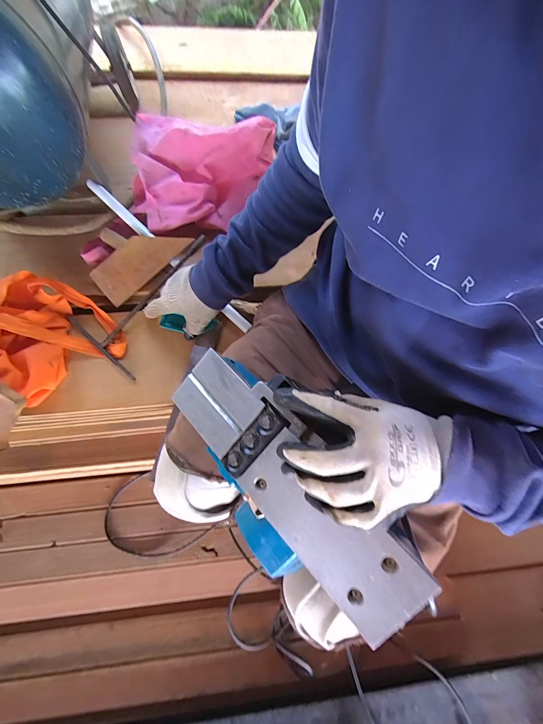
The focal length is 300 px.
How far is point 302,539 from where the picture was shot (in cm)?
26.0

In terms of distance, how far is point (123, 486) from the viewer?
73.8cm

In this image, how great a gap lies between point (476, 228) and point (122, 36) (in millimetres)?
1310

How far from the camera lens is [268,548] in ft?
0.925

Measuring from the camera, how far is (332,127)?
0.215m

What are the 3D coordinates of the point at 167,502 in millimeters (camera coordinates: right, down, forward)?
(-131, 177, 373)

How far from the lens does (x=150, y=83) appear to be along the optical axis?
0.839 metres

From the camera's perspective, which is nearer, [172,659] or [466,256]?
[466,256]

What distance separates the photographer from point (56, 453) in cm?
64.8

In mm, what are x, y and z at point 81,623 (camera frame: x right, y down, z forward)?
(-436, 602, 681)

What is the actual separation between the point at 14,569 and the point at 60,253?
2.392 ft

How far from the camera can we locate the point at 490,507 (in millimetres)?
242

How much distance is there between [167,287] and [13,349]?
296mm

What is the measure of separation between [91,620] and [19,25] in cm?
109.3

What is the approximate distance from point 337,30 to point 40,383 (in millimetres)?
585

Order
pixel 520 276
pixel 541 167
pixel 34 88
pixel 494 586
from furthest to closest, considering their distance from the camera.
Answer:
pixel 494 586 > pixel 34 88 > pixel 520 276 > pixel 541 167

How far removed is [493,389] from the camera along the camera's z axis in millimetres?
253

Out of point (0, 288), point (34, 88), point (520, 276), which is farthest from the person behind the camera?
point (0, 288)

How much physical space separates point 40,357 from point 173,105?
794mm

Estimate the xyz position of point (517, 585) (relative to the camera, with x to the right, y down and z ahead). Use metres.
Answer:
(0.656, 0.597, 0.790)

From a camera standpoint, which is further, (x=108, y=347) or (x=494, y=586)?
(x=494, y=586)

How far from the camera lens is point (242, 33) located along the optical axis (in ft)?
2.809

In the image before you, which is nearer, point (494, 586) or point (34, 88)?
point (34, 88)
